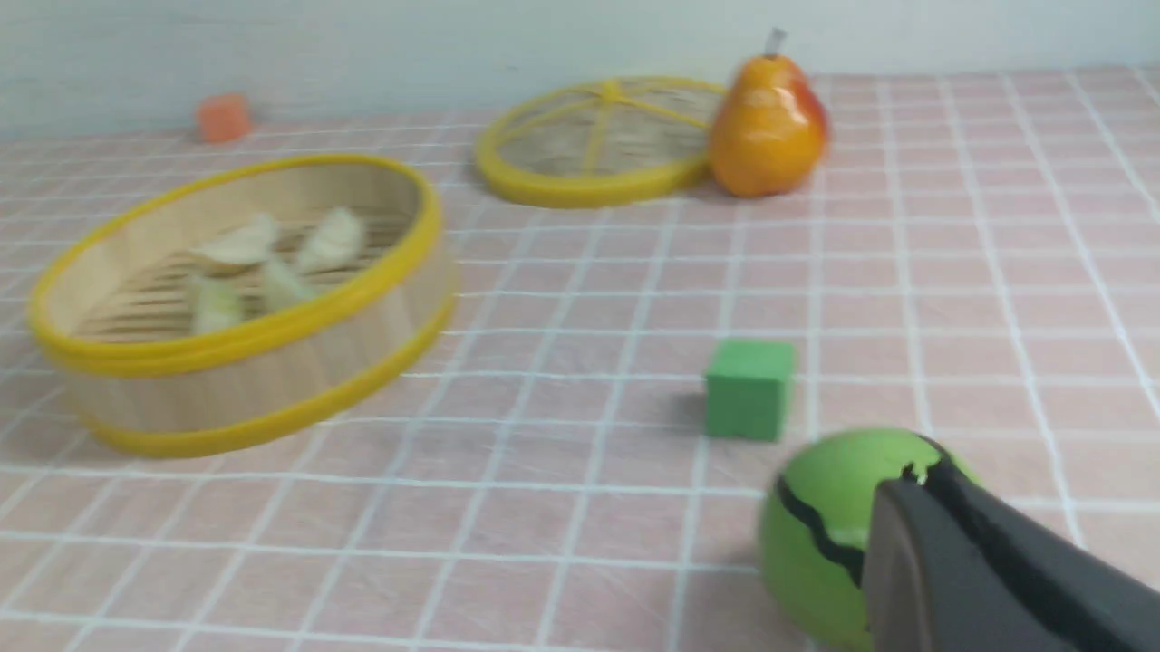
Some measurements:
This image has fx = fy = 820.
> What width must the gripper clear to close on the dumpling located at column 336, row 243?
My estimate is 3.0 cm.
